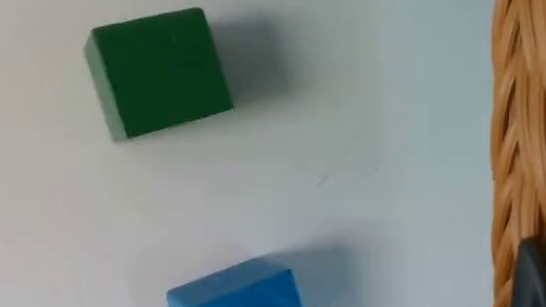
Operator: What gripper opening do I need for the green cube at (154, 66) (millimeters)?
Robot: 59 mm wide.
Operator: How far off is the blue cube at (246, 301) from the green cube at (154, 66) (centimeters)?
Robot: It's about 11.1 cm.
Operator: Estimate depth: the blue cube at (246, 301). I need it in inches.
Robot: Around 11.6 in.
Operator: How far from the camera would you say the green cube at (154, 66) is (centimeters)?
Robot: It's roughly 29.4 cm from the lens.
